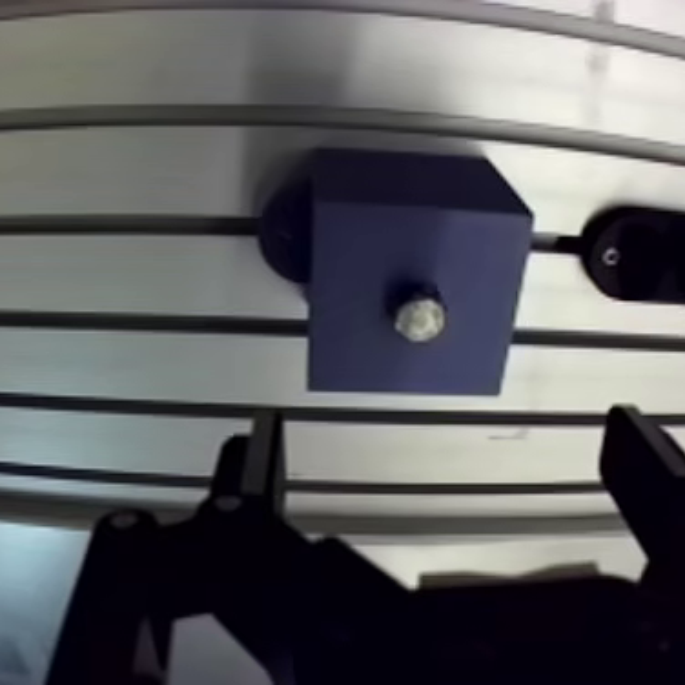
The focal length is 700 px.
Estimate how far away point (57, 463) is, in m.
0.371
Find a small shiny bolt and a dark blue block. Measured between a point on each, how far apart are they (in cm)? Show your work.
Small shiny bolt: pixel (419, 321), depth: about 23.6 cm
Dark blue block: pixel (419, 215), depth: about 22.7 cm
Offset in the image plane: about 3.5 cm
Depth offset = 23.6 - 22.7 = 0.9 cm
Straight-line distance = sqrt(offset in the image plane^2 + depth offset^2) = sqrt(3.5^2 + 0.9^2) = 3.6 cm
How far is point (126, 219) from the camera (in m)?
0.305
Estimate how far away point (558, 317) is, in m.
0.326
